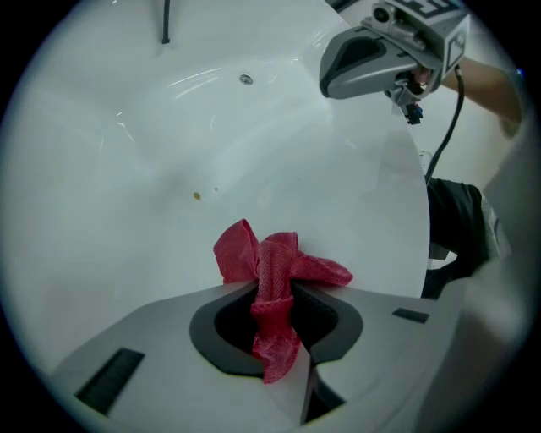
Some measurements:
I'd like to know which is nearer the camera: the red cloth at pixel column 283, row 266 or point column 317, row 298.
Point column 317, row 298 is nearer.
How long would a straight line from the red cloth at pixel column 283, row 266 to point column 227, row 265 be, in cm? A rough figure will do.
Roughly 5 centimeters in a straight line.
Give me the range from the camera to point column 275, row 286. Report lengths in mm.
Depth: 83 millimeters.
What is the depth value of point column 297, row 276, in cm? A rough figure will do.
9 centimeters from the camera.
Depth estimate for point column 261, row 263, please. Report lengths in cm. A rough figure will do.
Maybe 9 centimeters.
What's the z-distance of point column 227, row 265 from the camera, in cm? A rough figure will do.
The depth is 11 centimeters.
